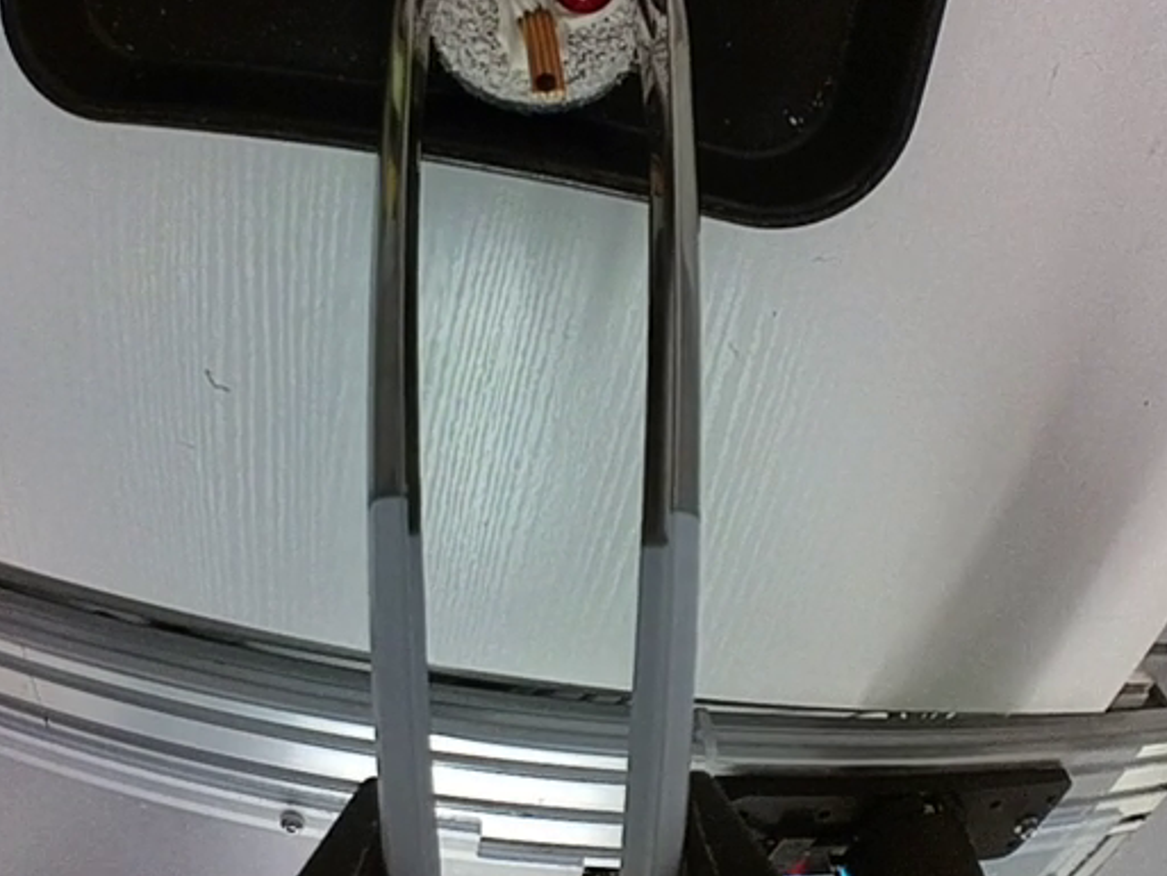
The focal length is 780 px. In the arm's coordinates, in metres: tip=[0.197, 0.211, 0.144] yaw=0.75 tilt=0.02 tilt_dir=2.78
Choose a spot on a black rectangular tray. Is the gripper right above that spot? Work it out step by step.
Black rectangular tray: at (174, 5)
Spot straight below the gripper: (541, 375)
Gap right in the image: about -0.099 m
Gap up in the image: about 0.114 m
Image right, in the arm's axes = (cos(yaw), sin(yaw)) = (cos(0.75), sin(0.75)) = (0.732, 0.682)
Image up, in the arm's axes = (-sin(yaw), cos(yaw)) = (-0.682, 0.732)
Move = gap right * image right + gap up * image up = -0.099 * (0.732, 0.682) + 0.114 * (-0.682, 0.732) = (-0.150, 0.016) m
New position = tip + move = (0.197, 0.211) + (-0.150, 0.016) = (0.047, 0.227) m
Length of the move = sqrt((-0.150)^2 + 0.016^2) = 0.151 m
Lined up (within 0.02 m)? 0.151 >= 0.02, so no
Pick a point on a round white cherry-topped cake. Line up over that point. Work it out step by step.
Round white cherry-topped cake: at (512, 5)
Spot straight below the gripper: (541, 375)
Gap right in the image: about -0.005 m
Gap up in the image: about 0.102 m
Image right, in the arm's axes = (cos(yaw), sin(yaw)) = (cos(0.75), sin(0.75)) = (0.732, 0.682)
Image up, in the arm's axes = (-sin(yaw), cos(yaw)) = (-0.682, 0.732)
Move = gap right * image right + gap up * image up = -0.005 * (0.732, 0.682) + 0.102 * (-0.682, 0.732) = (-0.073, 0.071) m
New position = tip + move = (0.197, 0.211) + (-0.073, 0.071) = (0.124, 0.282) m
Length of the move = sqrt((-0.073)^2 + 0.071^2) = 0.102 m
Lined up before the move (within 0.02 m)? 0.102 >= 0.02, so no
